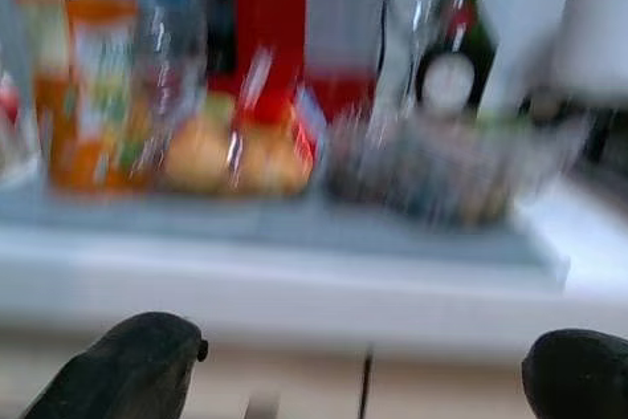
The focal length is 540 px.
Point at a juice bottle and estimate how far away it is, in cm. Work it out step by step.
Pixel: (80, 20)
Edge pixels: (35, 88), (130, 81)
Size in the image = √((130 - 35)² + (88 - 81)²) = 95 px
True size ≈ 4.2 cm
Distance from the camera = focal length · true size / size in the image = 540 · 4.2 / 95 = 23.9 cm
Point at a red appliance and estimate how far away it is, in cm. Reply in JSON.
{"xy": [321, 29], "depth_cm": 49.9}
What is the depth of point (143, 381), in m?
0.076
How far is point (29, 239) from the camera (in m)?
0.228
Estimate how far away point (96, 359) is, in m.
0.074
